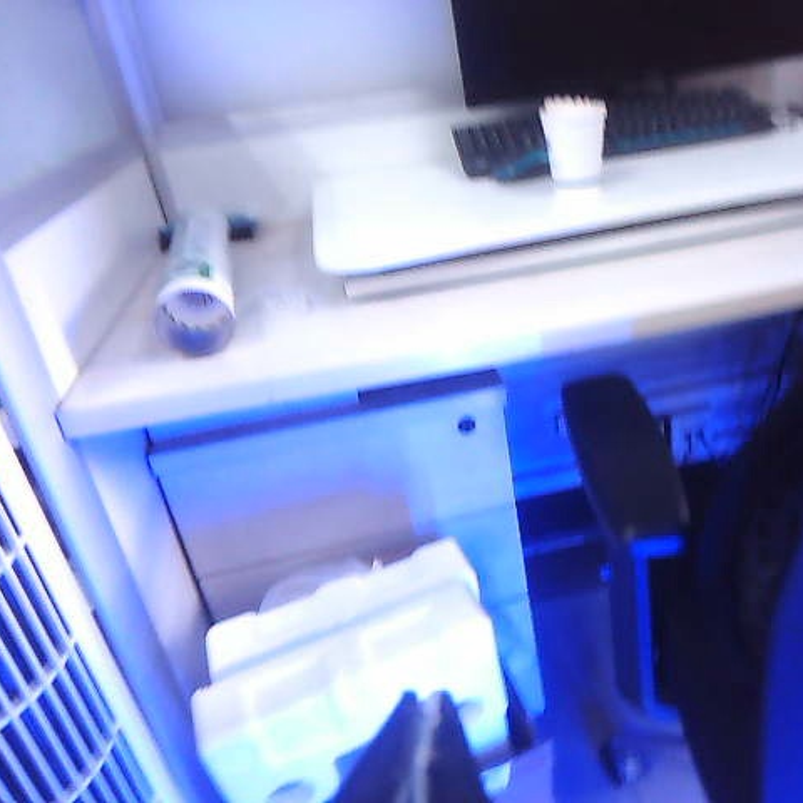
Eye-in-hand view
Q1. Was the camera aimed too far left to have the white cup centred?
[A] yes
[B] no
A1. A

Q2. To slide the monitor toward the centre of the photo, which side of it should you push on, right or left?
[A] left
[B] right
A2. B

